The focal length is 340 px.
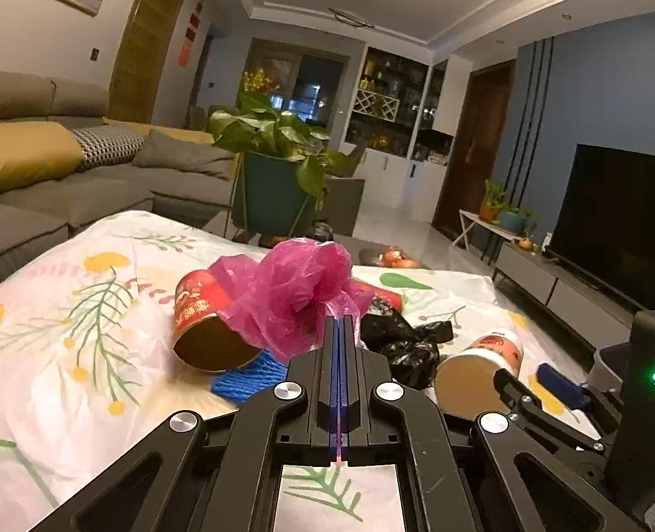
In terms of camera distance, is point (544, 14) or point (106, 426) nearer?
point (106, 426)

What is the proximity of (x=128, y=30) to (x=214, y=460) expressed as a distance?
10.218ft

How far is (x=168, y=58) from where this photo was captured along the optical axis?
2.707 meters

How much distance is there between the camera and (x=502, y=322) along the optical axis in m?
0.411

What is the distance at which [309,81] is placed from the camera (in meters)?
4.366

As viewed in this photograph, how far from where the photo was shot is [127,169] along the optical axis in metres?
1.555

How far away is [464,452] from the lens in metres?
0.068

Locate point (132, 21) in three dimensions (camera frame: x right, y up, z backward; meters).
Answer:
(-1.620, 1.936, -1.798)

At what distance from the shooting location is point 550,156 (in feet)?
7.254

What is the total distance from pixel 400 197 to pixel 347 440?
4.976 m

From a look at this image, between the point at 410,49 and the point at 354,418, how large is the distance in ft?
17.298

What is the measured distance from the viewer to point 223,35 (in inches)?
150.66

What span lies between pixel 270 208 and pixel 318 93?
453.2 centimetres

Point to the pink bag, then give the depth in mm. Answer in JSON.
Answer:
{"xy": [289, 301], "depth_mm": 137}

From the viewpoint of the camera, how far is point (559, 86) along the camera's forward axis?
6.686 ft

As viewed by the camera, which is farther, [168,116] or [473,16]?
[168,116]

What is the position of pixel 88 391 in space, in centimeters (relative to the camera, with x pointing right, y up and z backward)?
(-16.6, -8.9, -17.6)

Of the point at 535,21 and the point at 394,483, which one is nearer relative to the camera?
the point at 394,483
